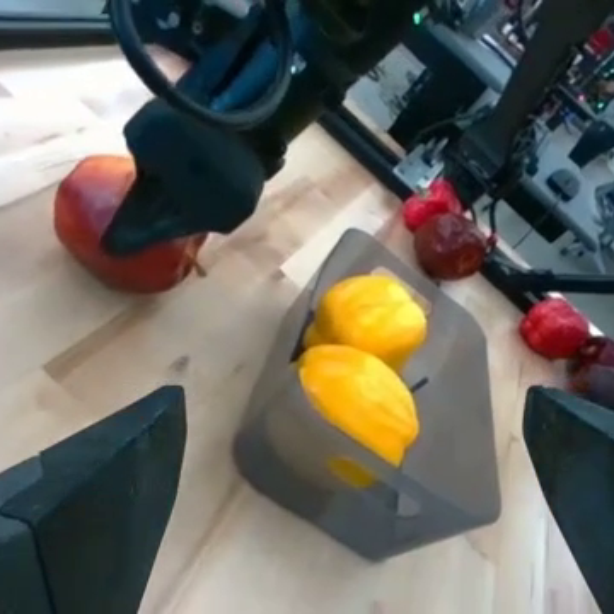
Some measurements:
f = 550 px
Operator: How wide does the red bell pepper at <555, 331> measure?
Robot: I'd estimate 77 mm.
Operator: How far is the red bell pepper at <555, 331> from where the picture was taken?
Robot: Somewhere near 668 mm.
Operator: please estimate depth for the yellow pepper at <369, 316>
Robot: It's about 367 mm away.
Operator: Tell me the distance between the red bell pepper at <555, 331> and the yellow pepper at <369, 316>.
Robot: About 397 mm apart.
